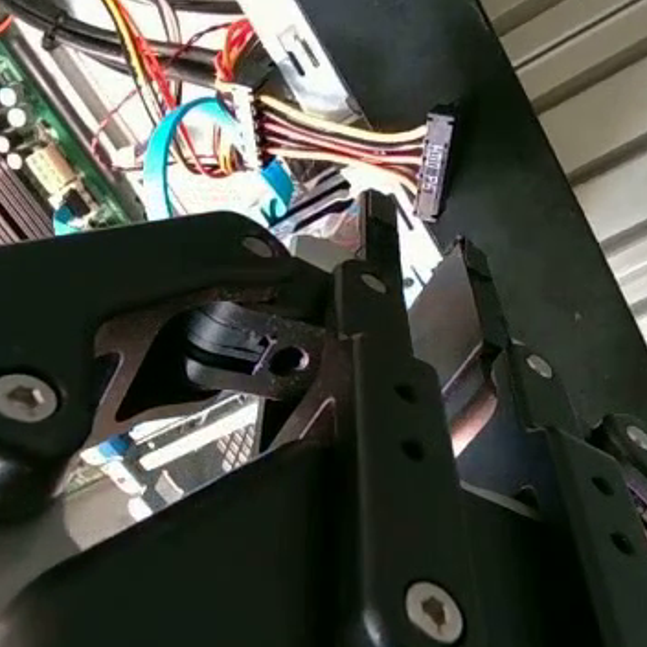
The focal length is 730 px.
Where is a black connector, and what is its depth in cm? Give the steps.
Location: (440, 124)
Edge pixels: (427, 219), (442, 108)
Size in the image = sqrt((442 - 427)**2 + (219 - 108)**2) = 112 px
Real size ~ 2.5 cm
Depth = focal length * real size / size in the image = 730 * 2.5 / 112 = 16.3 cm
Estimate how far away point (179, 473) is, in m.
0.273
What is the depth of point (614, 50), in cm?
32.3
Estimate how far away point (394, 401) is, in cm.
9.0
